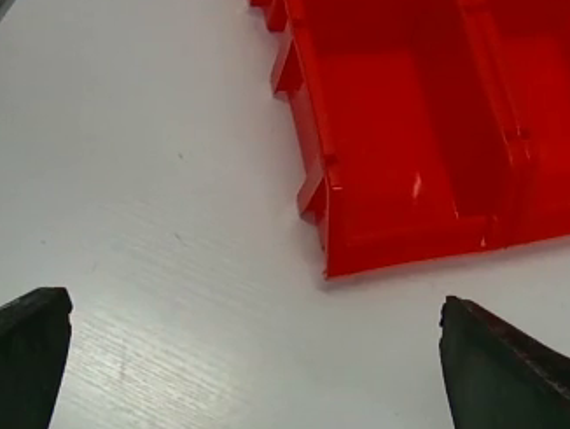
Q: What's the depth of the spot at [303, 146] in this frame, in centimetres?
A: 44.3
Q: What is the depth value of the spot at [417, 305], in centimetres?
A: 44.4
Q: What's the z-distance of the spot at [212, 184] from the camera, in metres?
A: 0.448
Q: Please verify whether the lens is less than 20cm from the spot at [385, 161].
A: No.
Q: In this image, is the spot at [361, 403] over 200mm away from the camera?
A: Yes.
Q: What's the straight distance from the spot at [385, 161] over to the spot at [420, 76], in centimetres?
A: 6.9
